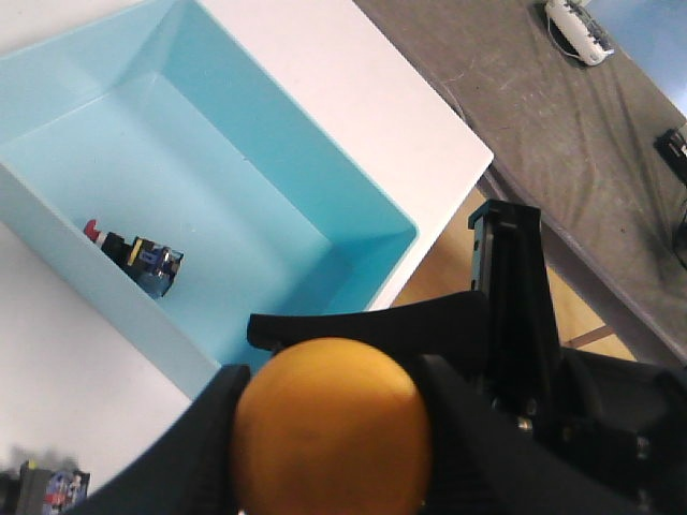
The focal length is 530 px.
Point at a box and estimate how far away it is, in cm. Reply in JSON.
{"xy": [144, 126], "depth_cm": 50.4}
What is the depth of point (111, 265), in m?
0.34
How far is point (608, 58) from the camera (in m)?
1.20
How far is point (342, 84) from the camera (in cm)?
68.4
